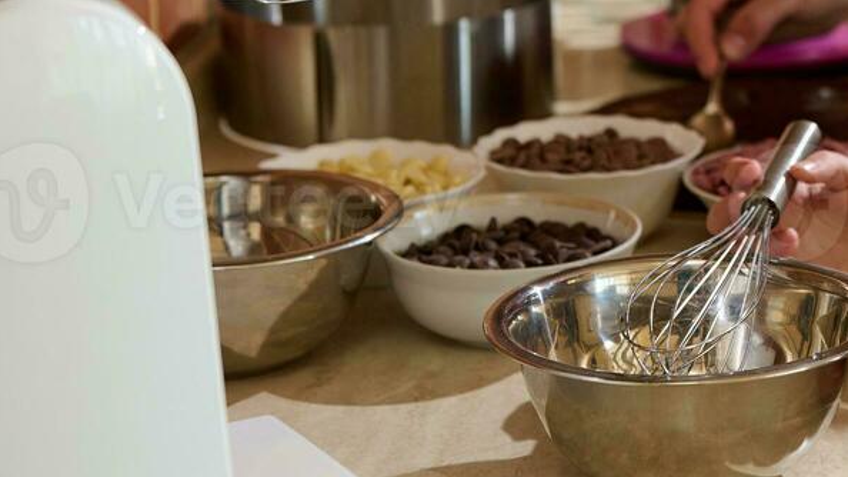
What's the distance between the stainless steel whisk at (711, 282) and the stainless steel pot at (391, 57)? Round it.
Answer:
0.4 m
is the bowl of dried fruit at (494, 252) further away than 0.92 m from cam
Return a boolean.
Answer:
true
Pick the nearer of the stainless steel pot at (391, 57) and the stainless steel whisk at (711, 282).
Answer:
the stainless steel whisk
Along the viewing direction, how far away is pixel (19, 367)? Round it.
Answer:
1.3 m
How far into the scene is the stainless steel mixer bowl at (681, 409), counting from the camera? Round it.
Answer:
1.5 m
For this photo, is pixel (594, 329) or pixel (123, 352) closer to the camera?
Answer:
pixel (123, 352)
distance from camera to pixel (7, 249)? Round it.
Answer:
1.2 m
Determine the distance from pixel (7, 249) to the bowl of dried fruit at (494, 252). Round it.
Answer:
0.5 m
